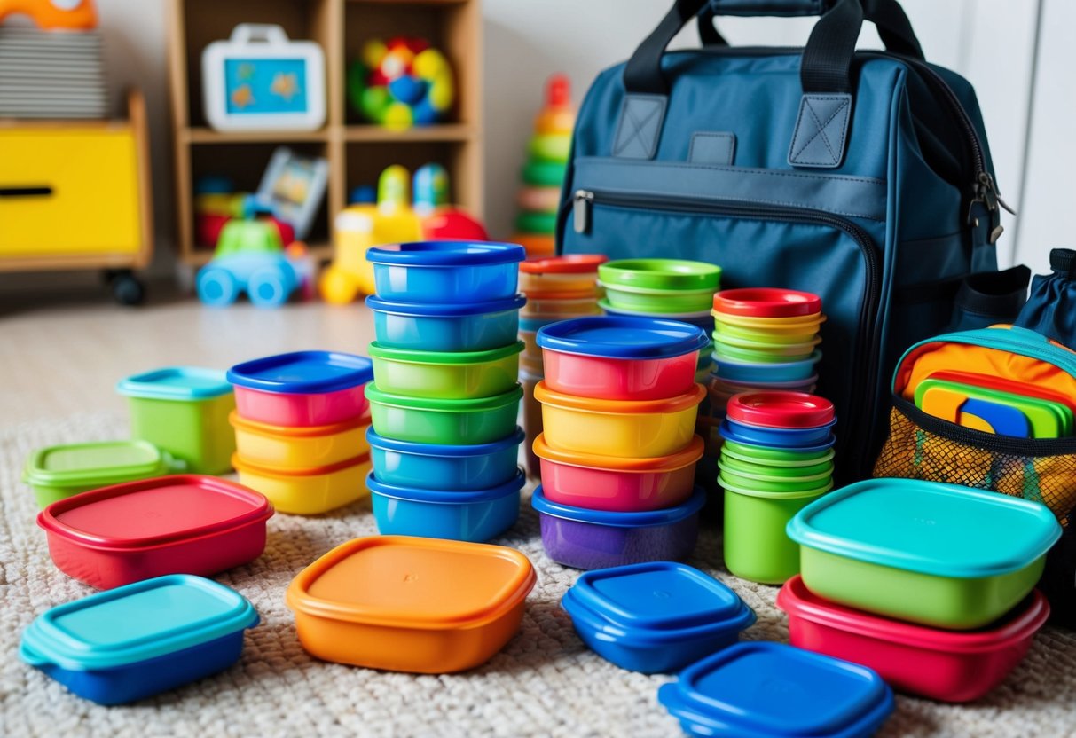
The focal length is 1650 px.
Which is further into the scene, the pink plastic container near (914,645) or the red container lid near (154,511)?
The red container lid.
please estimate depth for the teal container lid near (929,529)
966 mm.
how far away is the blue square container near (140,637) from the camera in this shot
933 mm.
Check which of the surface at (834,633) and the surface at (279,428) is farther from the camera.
The surface at (279,428).
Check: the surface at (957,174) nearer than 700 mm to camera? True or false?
False.
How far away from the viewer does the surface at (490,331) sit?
1142 mm.
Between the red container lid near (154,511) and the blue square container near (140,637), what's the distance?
207 mm.
